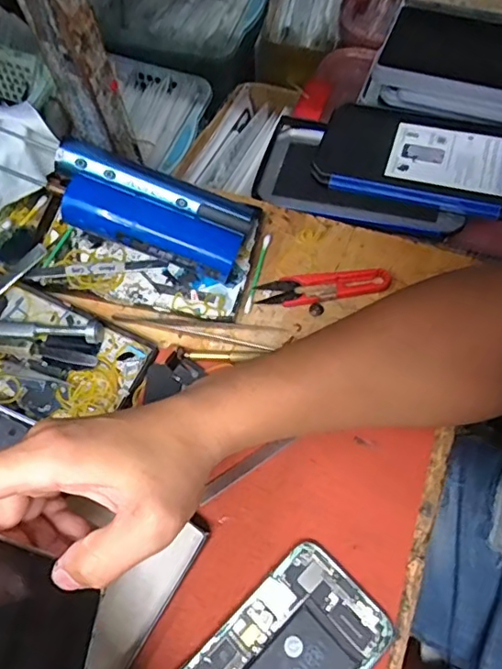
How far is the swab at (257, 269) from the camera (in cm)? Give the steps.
Edge pixels: (268, 234), (246, 313)
Actual size ≈ 6.6 cm
Apparent size = √((268 − 246)² + (313 − 234)²) = 82 px
Focal length ≈ 540 px
Distance from the camera = focal length × actual size / apparent size = 540 × 6.6 / 82 = 43.5 cm
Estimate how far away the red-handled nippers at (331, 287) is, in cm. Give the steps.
Edge pixels: (255, 296), (392, 280)
Actual size ≈ 10.7 cm
Apparent size = √((392 − 255)² + (296 − 280)²) = 138 px
Distance from the camera = focal length × actual size / apparent size = 540 × 10.7 / 138 = 41.9 cm
